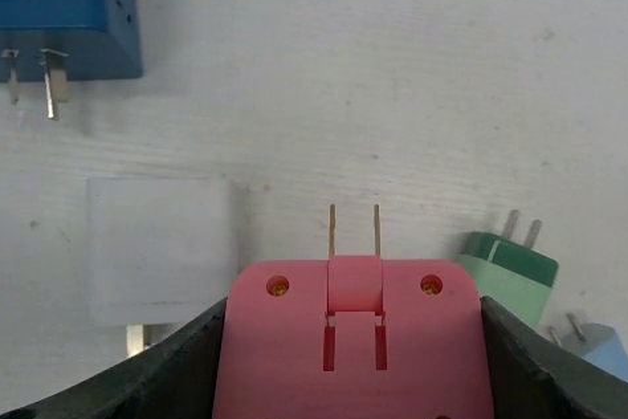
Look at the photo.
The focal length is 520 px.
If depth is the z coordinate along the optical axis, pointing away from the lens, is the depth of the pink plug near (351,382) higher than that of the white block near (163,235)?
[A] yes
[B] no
B

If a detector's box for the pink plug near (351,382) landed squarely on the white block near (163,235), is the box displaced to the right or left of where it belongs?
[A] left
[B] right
A

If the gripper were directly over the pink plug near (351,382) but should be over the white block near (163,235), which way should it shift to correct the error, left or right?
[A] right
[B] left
B

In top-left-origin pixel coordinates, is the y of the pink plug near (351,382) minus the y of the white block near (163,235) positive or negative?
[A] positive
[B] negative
A

